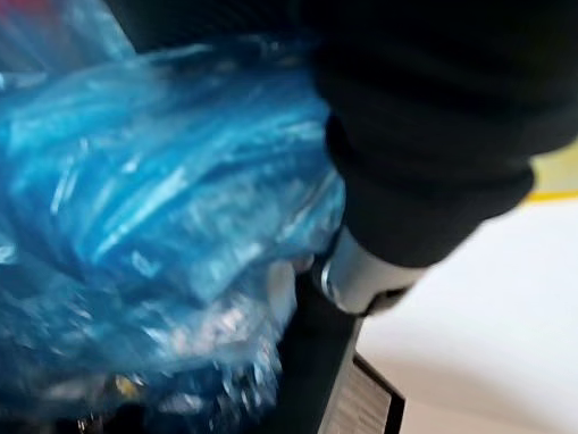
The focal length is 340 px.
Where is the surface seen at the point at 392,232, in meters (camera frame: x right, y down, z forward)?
(0.026, 0.004, 0.083)

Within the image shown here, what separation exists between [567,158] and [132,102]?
27.3 centimetres

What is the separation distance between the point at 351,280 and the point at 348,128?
0.051 meters

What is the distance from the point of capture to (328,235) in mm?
109

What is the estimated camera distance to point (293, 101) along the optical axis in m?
0.091

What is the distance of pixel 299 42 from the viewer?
93 mm

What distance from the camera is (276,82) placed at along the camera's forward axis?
91 millimetres

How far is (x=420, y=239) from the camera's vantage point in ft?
0.270

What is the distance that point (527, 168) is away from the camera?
0.229ft

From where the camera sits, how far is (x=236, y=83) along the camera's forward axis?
3.61 inches

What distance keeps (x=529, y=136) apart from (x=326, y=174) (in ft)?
0.165

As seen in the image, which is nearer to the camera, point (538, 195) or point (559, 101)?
point (559, 101)

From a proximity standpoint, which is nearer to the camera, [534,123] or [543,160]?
[534,123]

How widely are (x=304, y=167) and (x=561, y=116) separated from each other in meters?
0.057

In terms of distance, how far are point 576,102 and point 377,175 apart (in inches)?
1.37

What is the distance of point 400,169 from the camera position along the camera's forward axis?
7.1 centimetres

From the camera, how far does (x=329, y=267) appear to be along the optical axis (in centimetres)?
10.9

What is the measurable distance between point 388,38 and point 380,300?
0.269ft

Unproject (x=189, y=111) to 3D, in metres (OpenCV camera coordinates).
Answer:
(-0.026, -0.027, 0.092)

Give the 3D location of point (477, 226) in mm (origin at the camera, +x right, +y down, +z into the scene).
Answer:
(44, 2, 79)
